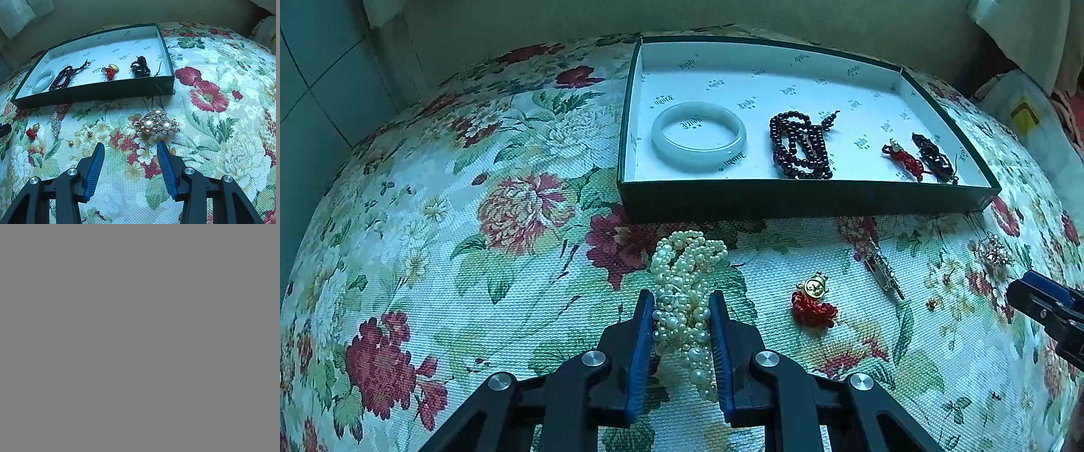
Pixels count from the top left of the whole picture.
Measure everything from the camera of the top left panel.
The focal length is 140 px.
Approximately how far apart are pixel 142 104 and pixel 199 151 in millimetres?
98

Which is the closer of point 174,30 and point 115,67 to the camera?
point 115,67

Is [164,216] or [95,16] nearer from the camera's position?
[164,216]

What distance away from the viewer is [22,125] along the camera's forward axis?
0.650ft

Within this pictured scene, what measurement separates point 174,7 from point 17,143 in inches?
26.06

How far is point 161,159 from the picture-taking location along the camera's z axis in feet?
0.308

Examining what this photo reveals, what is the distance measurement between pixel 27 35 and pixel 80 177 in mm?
762

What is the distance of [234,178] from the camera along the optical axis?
0.111 metres

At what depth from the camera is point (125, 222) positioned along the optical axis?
103 millimetres

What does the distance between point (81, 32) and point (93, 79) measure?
0.420 metres

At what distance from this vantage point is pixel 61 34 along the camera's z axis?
1.555ft

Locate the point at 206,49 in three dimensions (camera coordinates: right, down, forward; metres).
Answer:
(0.156, -0.141, 0.255)

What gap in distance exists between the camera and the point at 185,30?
0.363 metres

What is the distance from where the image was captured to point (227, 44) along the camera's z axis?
0.266m

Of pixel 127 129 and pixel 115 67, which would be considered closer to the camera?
pixel 127 129

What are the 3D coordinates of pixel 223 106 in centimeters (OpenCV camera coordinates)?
(12.2, -0.8, 16.7)

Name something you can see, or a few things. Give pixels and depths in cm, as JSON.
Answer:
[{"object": "rhinestone clip", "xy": [56, 124], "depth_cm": 17.8}]

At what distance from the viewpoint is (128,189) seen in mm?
126
